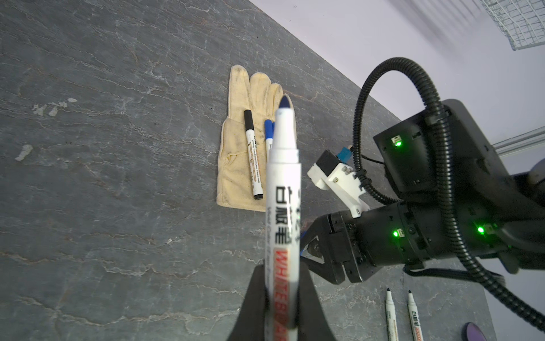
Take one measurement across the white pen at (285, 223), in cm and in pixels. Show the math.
Real size ≈ 1.2 cm
Edge pixels: (265, 223), (300, 223)
Size in the image = 300 − 265 = 35 px
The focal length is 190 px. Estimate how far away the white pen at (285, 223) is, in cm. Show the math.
Distance = focal length × real size ÷ size in the image = 190 × 1.2 ÷ 35 = 6.5 cm
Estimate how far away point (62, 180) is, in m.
0.196
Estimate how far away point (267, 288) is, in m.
0.068
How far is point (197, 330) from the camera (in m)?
0.206
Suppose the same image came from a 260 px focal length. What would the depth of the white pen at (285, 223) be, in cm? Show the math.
Distance = focal length × real size ÷ size in the image = 260 × 1.2 ÷ 35 = 8.9 cm
